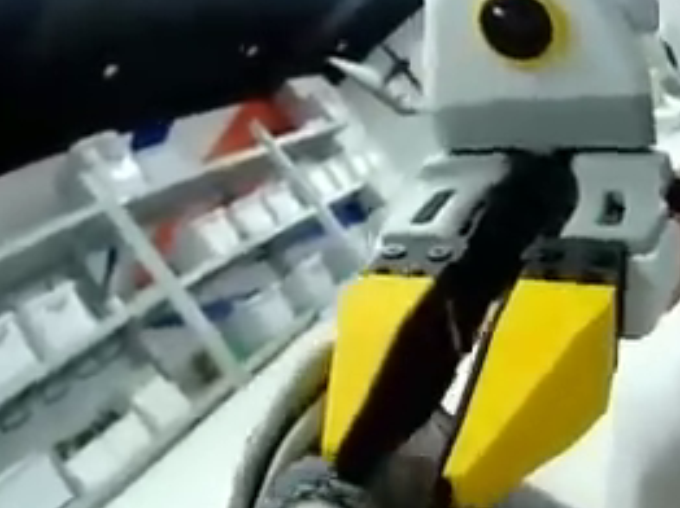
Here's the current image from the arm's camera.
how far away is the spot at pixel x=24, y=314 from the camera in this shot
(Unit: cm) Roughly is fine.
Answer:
roughly 207 cm
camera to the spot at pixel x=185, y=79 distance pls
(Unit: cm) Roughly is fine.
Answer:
roughly 400 cm
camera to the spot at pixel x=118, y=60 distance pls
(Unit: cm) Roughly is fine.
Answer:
roughly 319 cm
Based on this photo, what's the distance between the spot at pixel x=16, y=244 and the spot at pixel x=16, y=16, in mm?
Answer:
roughly 1179 mm
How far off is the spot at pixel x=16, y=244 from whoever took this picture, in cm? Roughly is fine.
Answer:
roughly 221 cm
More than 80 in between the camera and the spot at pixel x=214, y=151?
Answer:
yep
